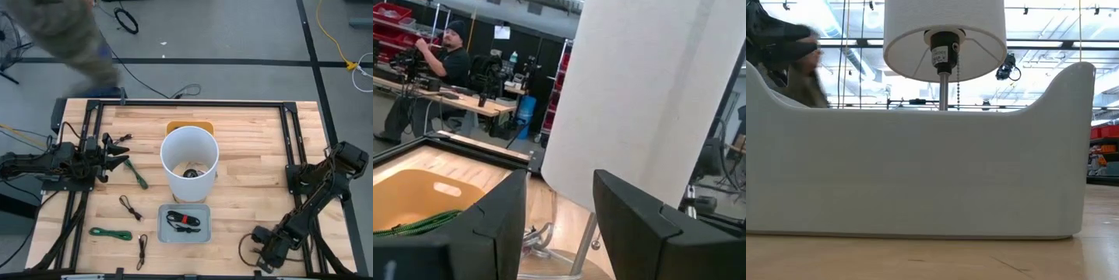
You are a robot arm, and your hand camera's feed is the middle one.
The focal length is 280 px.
Prompt: Compute the distance from the fingertips to the yellow bin located at (389, 204).
Response: ~377 millimetres

